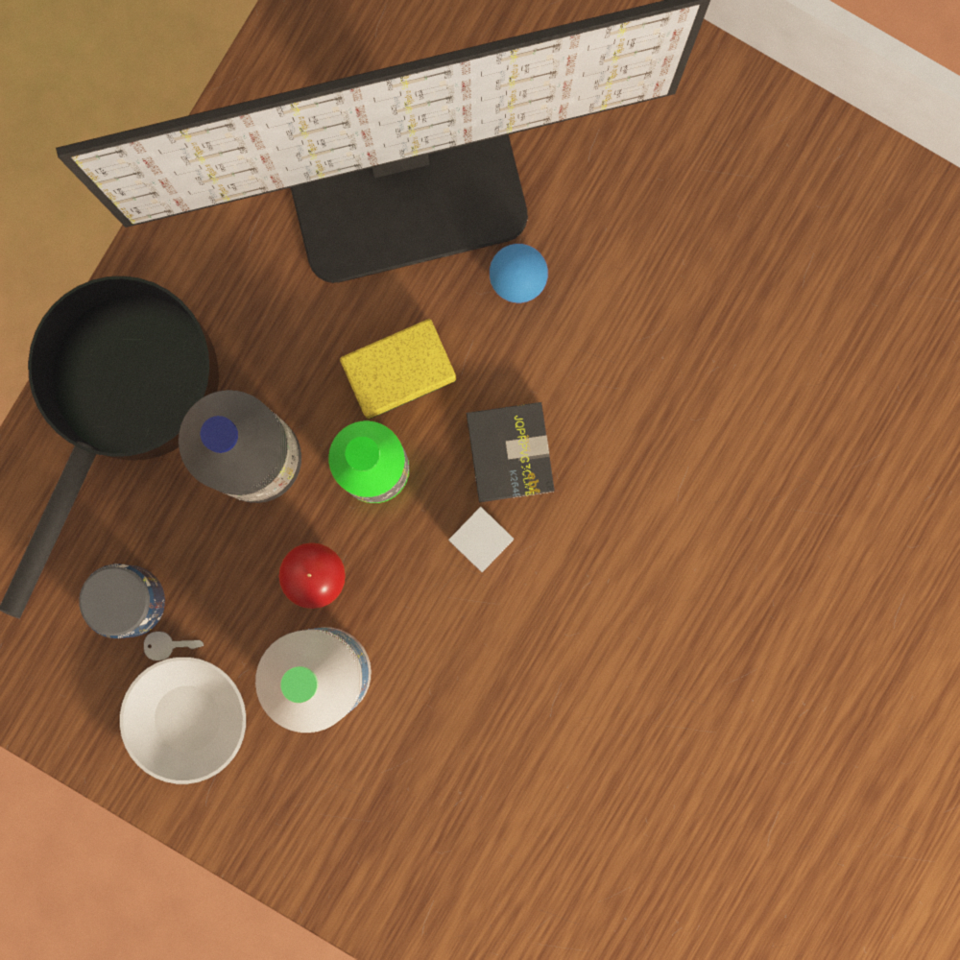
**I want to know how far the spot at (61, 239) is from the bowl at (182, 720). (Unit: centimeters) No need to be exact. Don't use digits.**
one hundred fifteen centimetres

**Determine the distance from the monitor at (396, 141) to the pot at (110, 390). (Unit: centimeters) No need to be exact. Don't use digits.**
forty centimetres

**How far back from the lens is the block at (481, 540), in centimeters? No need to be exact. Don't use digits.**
two hundred nine centimetres

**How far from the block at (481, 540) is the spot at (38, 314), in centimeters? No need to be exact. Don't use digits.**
one hundred twenty centimetres

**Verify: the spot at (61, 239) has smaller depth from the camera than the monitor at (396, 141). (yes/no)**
no

